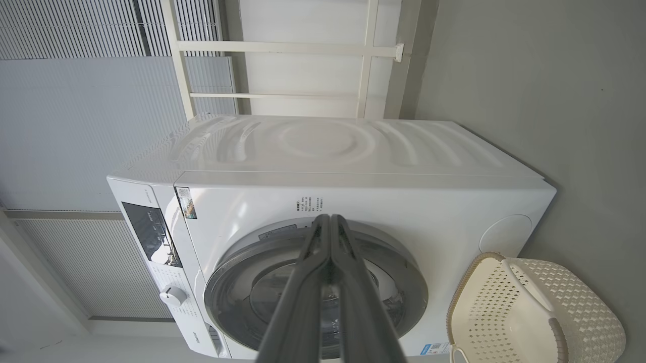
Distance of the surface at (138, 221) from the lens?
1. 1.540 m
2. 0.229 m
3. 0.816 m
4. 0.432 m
4.
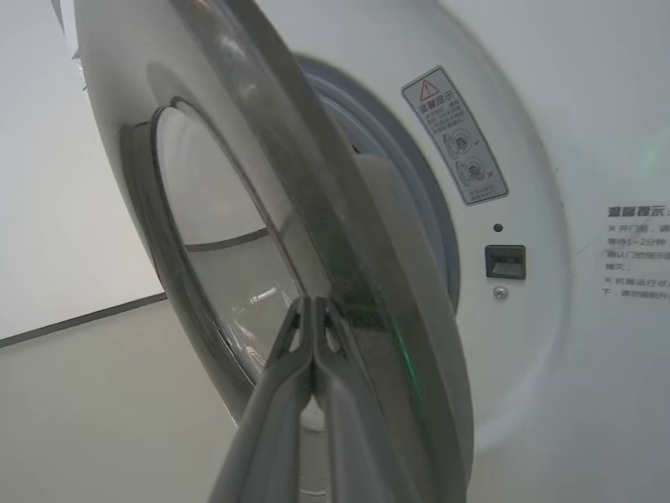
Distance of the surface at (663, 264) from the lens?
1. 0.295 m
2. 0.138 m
2.
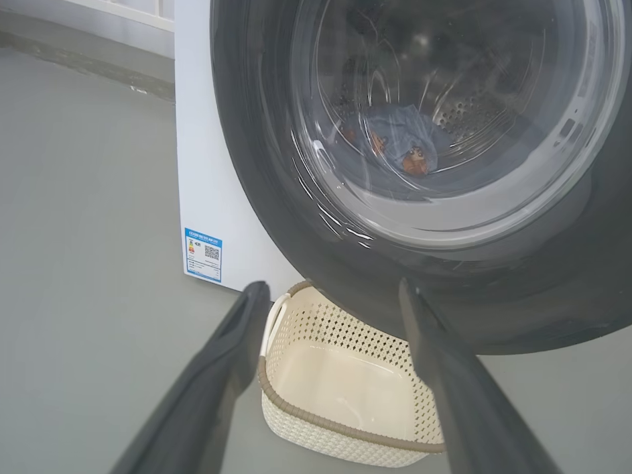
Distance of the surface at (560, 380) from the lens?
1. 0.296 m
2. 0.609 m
2.
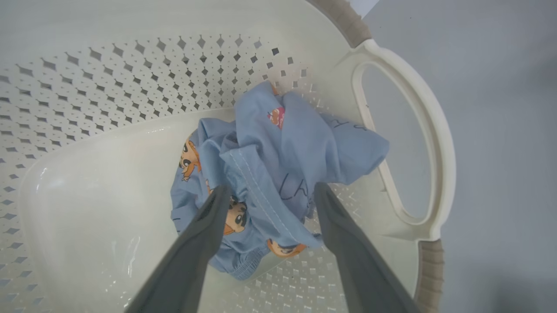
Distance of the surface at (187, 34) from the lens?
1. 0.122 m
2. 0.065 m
1.
